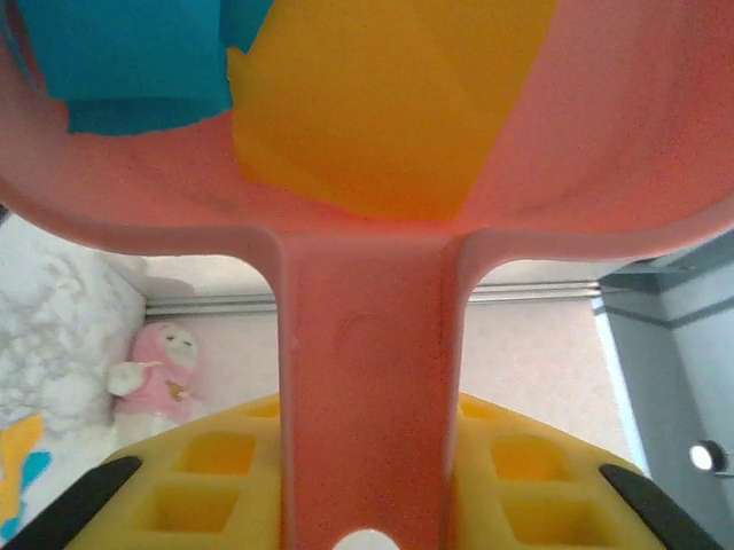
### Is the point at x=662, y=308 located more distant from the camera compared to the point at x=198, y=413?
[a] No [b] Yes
b

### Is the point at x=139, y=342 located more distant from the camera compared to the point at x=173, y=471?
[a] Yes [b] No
a

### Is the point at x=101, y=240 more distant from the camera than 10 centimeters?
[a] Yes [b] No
b

